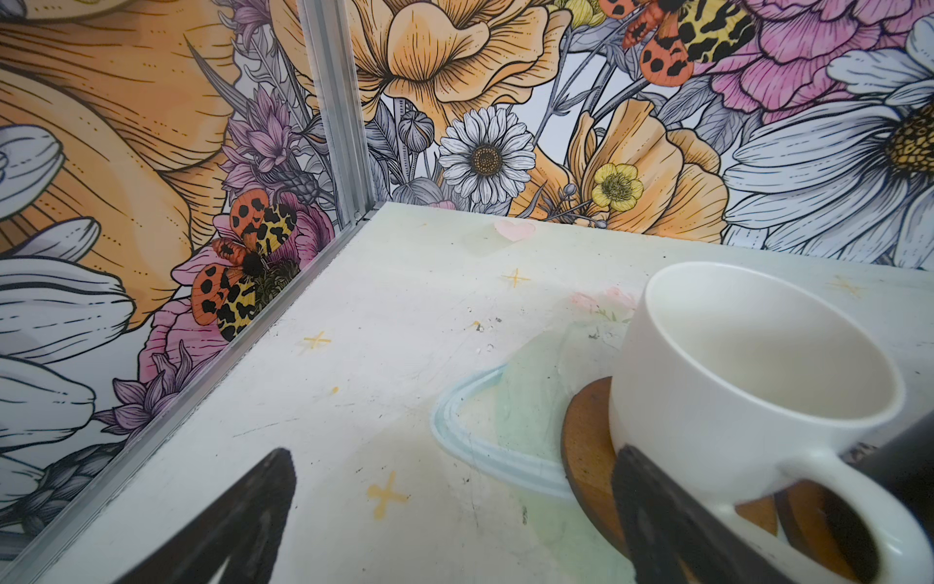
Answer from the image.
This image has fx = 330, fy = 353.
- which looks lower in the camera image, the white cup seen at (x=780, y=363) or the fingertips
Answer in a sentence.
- In the camera image, the fingertips appear lower than the white cup seen at (x=780, y=363).
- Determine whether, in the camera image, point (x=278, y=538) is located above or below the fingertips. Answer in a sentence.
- Point (x=278, y=538) appears below the fingertips in the camera image.
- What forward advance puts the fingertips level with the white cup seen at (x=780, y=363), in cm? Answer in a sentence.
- The remaining forward travel before the fingers are even with the white cup seen at (x=780, y=363) is 5.5 centimeters.
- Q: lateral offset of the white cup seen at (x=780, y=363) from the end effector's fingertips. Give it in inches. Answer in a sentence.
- The lateral shift required before the jaws line up with the white cup seen at (x=780, y=363) is 5.8 inches to the right.
